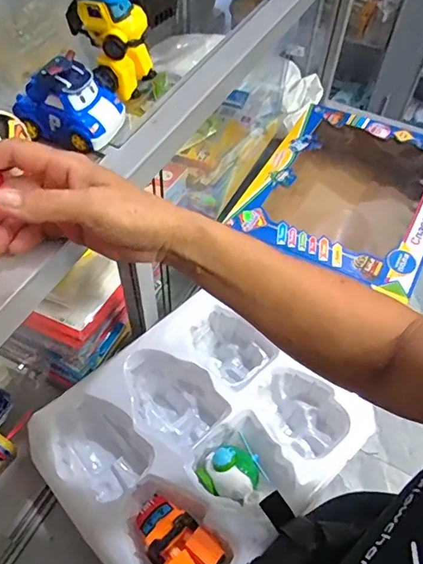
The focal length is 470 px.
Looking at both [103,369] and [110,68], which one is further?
[103,369]

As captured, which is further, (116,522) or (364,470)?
(364,470)

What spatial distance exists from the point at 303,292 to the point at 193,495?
29.7cm

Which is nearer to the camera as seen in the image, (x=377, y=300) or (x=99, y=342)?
(x=377, y=300)

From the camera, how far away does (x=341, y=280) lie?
368 millimetres

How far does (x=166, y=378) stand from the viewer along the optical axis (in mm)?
641

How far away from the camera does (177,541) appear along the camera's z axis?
1.669 ft

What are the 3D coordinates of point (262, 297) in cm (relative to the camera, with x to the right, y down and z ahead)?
(3.9, 1.2, 35.7)

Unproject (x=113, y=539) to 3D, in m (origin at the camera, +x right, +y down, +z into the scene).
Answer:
(-0.107, 0.280, 0.495)

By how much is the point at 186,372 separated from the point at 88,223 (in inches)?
14.20

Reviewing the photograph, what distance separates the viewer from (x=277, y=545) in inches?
15.51

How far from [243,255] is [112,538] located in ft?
1.176

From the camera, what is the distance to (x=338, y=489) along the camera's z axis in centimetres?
131.3

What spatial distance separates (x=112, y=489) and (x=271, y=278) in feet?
1.199

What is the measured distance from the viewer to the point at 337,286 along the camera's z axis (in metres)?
0.366

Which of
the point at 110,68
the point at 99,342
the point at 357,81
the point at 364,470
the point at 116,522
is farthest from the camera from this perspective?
the point at 357,81

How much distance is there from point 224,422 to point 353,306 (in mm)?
280

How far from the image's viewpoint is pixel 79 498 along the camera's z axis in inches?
20.34

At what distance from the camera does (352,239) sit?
0.777 meters

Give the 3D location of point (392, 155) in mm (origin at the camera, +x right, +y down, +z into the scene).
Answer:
(331, -231, 880)

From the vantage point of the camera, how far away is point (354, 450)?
0.540 m

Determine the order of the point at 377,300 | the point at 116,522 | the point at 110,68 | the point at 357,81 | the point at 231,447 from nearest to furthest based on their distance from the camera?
the point at 377,300 < the point at 110,68 < the point at 116,522 < the point at 231,447 < the point at 357,81

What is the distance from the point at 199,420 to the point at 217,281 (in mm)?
317
